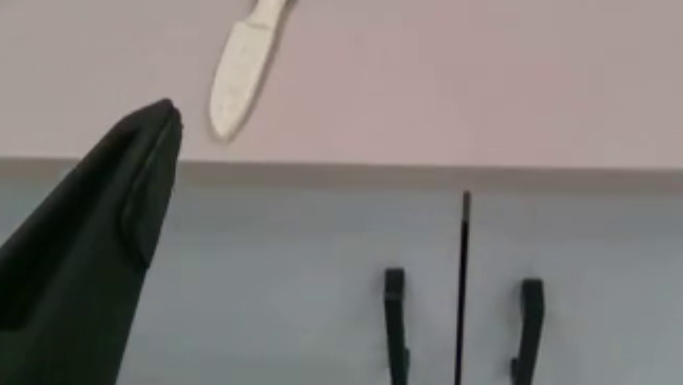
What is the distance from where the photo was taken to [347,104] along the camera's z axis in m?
0.354

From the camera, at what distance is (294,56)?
1.260ft

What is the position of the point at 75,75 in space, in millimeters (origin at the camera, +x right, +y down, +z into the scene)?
(-145, -65, 385)

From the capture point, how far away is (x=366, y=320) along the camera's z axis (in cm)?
43.4

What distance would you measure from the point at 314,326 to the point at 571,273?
0.164 meters

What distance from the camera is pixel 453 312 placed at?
0.421 meters

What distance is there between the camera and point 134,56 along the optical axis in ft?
1.292

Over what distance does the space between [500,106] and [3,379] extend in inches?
11.88

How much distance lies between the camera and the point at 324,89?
0.362 m

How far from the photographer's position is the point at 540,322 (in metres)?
0.398

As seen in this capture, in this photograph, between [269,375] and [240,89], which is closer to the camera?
[240,89]

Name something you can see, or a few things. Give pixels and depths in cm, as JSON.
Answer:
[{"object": "knife", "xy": [254, 56], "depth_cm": 37.8}]

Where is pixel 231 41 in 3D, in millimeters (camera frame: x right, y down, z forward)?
(-61, -85, 385)

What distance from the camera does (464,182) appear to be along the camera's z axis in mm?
330

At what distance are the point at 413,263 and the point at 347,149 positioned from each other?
93mm

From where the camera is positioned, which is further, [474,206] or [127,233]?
[474,206]

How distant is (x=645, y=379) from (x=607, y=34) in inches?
8.91
